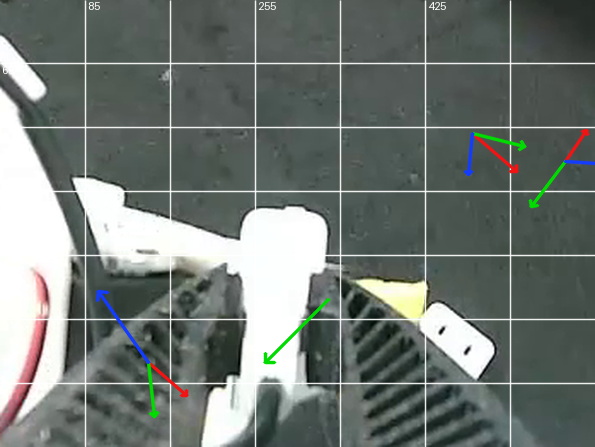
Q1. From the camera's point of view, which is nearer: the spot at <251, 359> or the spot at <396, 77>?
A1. the spot at <251, 359>

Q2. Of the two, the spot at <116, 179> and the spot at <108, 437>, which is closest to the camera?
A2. the spot at <108, 437>

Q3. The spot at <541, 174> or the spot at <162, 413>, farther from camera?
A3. the spot at <541, 174>

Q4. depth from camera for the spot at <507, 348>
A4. 30.4 centimeters

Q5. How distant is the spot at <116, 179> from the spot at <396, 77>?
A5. 13.8 centimeters

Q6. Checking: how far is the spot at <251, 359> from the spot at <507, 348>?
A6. 20.0 centimeters

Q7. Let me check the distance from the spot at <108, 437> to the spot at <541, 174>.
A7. 28.9 centimeters

